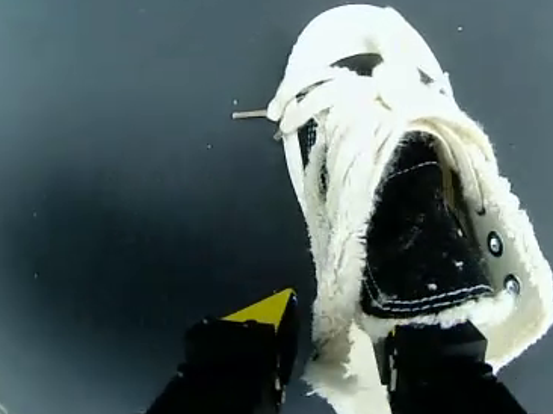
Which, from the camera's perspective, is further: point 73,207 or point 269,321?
point 73,207

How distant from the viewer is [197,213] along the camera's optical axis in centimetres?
18.4

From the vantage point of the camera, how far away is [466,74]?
0.180 metres

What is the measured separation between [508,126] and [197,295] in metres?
0.237

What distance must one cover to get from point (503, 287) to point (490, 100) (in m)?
0.153

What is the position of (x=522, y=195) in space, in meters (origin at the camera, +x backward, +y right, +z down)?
(-0.174, 0.169, -0.004)

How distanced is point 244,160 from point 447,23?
0.586 feet

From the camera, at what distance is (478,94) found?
0.179 meters

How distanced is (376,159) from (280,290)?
0.114m

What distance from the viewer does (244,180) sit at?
184mm

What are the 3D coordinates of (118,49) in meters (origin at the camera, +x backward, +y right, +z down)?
(-0.192, -0.121, -0.108)

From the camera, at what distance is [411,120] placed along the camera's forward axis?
0.095 m

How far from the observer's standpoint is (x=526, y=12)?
17.9cm

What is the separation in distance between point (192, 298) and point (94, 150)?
0.116m

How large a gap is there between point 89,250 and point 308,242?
0.145 metres

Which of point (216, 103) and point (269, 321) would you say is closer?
point (269, 321)

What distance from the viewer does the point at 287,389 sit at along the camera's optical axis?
0.584 ft

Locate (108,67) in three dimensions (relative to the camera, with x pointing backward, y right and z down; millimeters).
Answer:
(-191, -126, -94)

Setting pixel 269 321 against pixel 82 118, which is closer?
pixel 269 321

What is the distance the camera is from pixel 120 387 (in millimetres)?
184

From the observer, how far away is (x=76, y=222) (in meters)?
0.188
